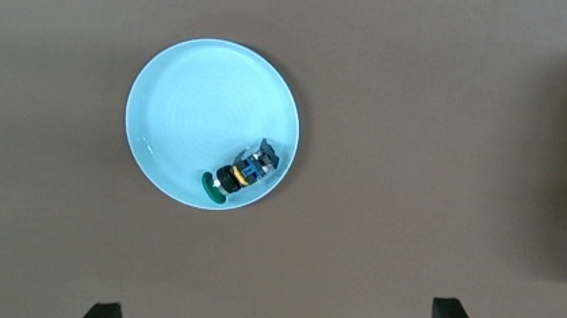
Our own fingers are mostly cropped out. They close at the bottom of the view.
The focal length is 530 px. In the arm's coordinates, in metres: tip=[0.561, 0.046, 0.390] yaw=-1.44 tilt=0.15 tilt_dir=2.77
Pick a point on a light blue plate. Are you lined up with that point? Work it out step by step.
Light blue plate: at (209, 96)
Where the gripper would land: (331, 88)
Error right in the picture ~ -0.130 m
Error up in the picture ~ -0.008 m
Picture right, in the arm's axes = (cos(yaw), sin(yaw)) = (cos(-1.44), sin(-1.44)) = (0.130, -0.991)
Picture up, in the arm's axes = (-sin(yaw), cos(yaw)) = (0.991, 0.130)
Move = error right * picture right + error up * picture up = -0.130 * (0.130, -0.991) + (-0.008) * (0.991, 0.130) = (-0.025, 0.128) m
New position = tip + move = (0.561, 0.046) + (-0.025, 0.128) = (0.536, 0.174) m
Distance to move = sqrt((-0.025)**2 + 0.128**2) = 0.130 m
Lined up (within 0.02 m)? 0.130 >= 0.02, so no
